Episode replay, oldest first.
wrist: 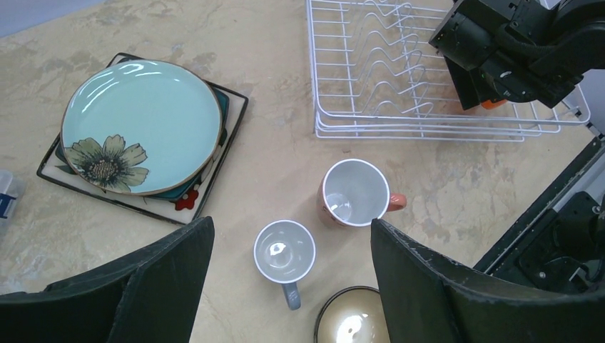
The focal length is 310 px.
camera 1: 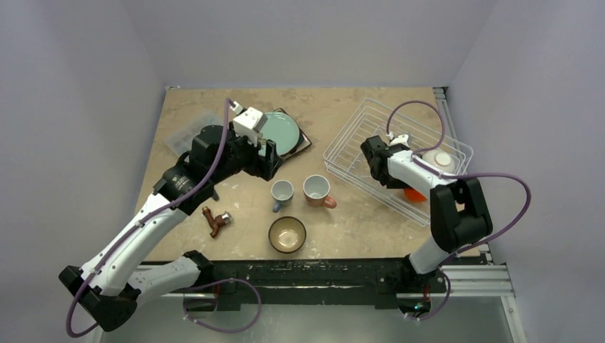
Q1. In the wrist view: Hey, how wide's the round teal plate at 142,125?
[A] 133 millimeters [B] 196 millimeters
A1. B

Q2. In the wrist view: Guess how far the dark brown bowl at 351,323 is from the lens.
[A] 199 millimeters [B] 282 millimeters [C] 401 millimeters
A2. C

